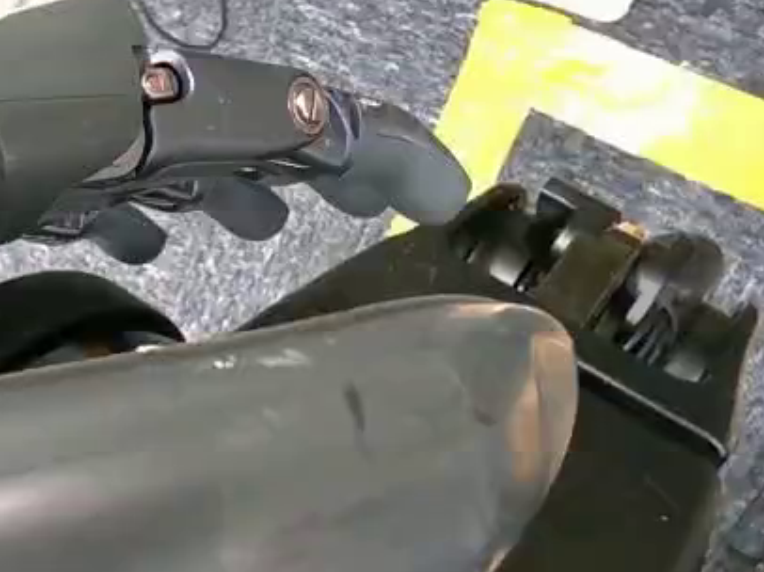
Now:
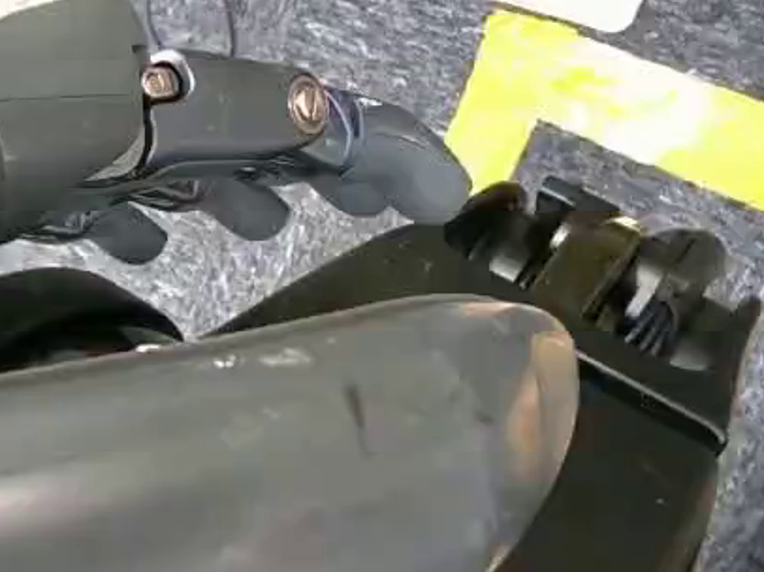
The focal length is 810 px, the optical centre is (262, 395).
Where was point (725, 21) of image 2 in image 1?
[719, 14]
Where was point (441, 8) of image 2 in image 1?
out of view
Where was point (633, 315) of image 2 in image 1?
[633, 322]
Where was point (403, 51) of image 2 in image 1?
[396, 36]
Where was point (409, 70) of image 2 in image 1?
[402, 55]
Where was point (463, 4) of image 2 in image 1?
out of view
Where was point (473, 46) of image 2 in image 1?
[466, 32]
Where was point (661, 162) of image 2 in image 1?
[652, 154]
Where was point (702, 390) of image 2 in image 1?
[702, 401]
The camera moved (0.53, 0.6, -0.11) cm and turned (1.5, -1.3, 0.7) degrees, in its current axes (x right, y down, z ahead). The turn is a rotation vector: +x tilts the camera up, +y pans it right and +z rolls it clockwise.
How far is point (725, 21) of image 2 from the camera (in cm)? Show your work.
Same point in image 1: (719, 14)
Lens distortion: small
With the camera's turn undone = (719, 14) rotated by (-1.5, 1.3, -0.7) degrees = (733, 29)
Parallax in x = 733 - 725 = 8 px, too small to triangulate
Estimated depth: about 54.3 cm
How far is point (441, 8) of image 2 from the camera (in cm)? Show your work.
Same point in image 1: out of view, so can't triangulate
Estimated depth: about 62.6 cm
